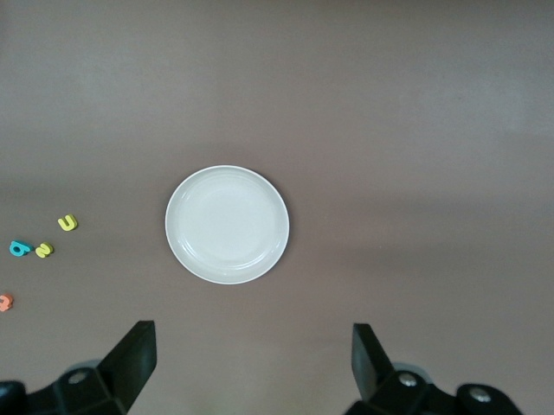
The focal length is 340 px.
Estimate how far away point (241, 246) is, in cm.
56.9
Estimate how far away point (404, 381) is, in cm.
10.3
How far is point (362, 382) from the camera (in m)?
0.129
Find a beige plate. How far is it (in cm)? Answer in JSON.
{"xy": [227, 225], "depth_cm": 56.0}
